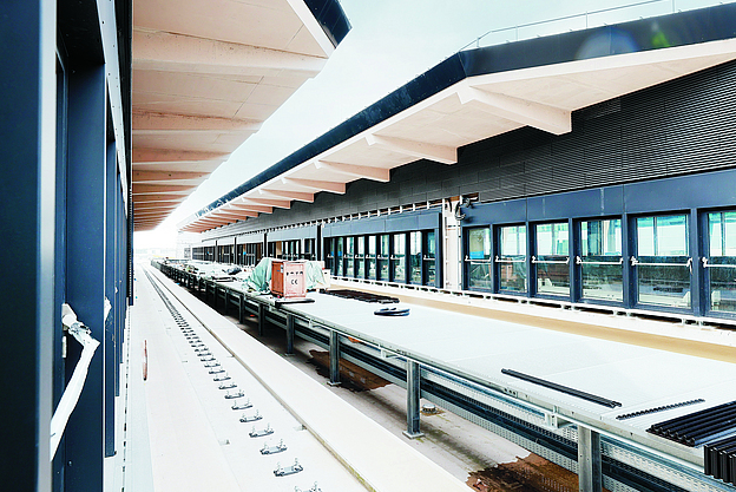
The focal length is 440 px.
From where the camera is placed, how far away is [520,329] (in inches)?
162

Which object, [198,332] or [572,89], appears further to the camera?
[572,89]

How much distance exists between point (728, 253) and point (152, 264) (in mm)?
36175

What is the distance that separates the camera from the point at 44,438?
17.6 inches

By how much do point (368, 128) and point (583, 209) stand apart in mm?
4450

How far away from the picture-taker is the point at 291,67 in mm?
3803

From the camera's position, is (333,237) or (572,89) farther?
(333,237)

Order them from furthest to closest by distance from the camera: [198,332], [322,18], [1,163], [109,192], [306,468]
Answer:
[198,332]
[322,18]
[109,192]
[306,468]
[1,163]

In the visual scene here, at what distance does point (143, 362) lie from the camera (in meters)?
2.70

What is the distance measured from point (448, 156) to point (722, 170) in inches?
216

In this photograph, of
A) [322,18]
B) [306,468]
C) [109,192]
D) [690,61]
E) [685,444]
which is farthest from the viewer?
[690,61]

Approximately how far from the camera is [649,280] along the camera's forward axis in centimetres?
662

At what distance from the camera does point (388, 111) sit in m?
8.47

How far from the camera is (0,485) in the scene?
1.38 feet

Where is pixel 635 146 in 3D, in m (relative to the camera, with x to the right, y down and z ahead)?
(4.16, -1.55, 6.86)

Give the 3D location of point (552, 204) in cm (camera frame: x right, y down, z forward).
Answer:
(337, -76, 804)

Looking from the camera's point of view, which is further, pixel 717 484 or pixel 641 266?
pixel 641 266

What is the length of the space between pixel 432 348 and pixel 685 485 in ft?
5.44

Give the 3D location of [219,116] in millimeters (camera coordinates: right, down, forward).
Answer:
(-1797, -1574, 5290)

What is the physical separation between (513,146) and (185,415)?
8.56 meters

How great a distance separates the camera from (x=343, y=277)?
1607cm

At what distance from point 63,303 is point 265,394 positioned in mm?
978

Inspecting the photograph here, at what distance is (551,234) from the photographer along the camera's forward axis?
27.1 feet
